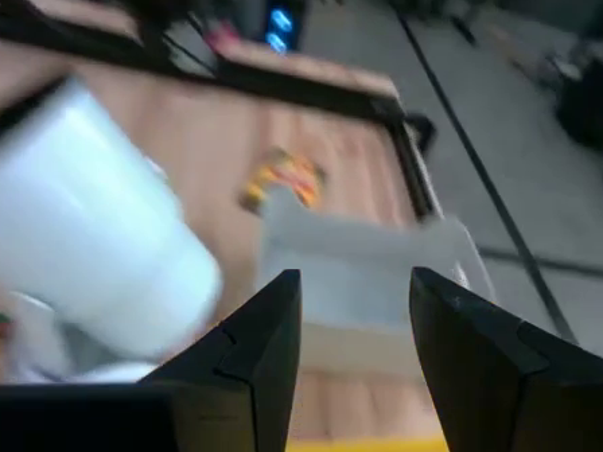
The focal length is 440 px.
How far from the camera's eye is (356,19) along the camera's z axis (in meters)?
3.584

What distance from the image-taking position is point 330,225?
41.0 cm

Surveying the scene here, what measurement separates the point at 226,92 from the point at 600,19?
14.229 ft

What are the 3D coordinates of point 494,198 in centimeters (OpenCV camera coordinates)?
(98.9, -14.1, 218.9)

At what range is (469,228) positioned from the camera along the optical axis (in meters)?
1.962

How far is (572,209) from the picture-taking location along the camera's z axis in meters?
2.326

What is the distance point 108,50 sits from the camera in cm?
58.6

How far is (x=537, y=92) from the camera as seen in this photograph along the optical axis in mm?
3469

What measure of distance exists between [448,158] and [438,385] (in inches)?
95.87

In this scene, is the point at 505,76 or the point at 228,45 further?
the point at 505,76

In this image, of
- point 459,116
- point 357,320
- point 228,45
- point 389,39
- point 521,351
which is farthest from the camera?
point 389,39

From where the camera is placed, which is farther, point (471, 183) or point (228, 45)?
point (471, 183)

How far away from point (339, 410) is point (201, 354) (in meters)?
0.297

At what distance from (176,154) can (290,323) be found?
0.452 m

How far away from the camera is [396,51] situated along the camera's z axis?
330.4 centimetres

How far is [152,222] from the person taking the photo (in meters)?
0.238

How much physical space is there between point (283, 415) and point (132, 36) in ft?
2.179

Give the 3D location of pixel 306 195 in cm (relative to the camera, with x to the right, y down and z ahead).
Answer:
(0.6, -3.4, 49.0)

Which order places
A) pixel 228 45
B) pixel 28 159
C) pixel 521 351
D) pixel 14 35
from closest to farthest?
pixel 521 351, pixel 28 159, pixel 14 35, pixel 228 45

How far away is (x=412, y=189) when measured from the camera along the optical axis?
560 millimetres

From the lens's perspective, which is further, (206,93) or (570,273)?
(570,273)

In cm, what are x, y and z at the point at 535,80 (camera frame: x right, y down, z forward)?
(203.2, -127.0, 366.9)

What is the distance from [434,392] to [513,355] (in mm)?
33
